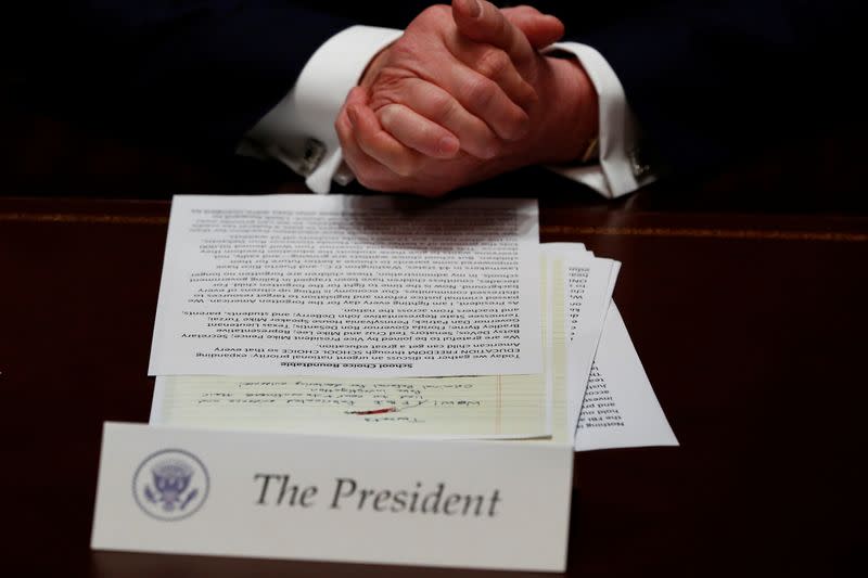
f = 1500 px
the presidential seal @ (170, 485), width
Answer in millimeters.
I'd say 38 mm.
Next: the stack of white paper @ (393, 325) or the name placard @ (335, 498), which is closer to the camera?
It's the name placard.
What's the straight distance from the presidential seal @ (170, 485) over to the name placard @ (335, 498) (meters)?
Close to 0.08 m.
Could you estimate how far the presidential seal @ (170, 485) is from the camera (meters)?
It's about 0.74 m away.
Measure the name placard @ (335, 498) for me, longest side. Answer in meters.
I make the name placard @ (335, 498) about 0.23 m.
